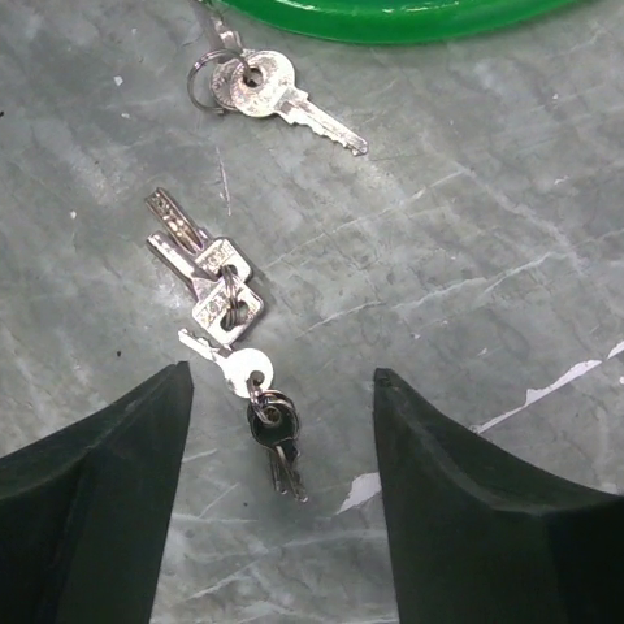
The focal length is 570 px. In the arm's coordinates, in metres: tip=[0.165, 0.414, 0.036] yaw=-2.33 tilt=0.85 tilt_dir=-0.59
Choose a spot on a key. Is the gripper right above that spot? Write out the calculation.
Key: pixel (268, 96)
Where the gripper would land: (296, 367)
Error right in the picture ≈ -0.007 m
Error up in the picture ≈ 0.080 m
Picture right, in the arm's axes = (cos(yaw), sin(yaw)) = (cos(-2.33), sin(-2.33)) = (-0.688, -0.725)
Picture up, in the arm's axes = (-sin(yaw), cos(yaw)) = (0.725, -0.688)
Move = error right · picture right + error up · picture up = -0.007 · (-0.688, -0.725) + 0.080 · (0.725, -0.688) = (0.063, -0.050) m
New position = tip + move = (0.165, 0.414) + (0.063, -0.050) = (0.228, 0.364) m
Distance to move = √(0.063² + (-0.050)²) = 0.080 m
Lined up (within 0.02 m)? 0.080 ≥ 0.02, so no
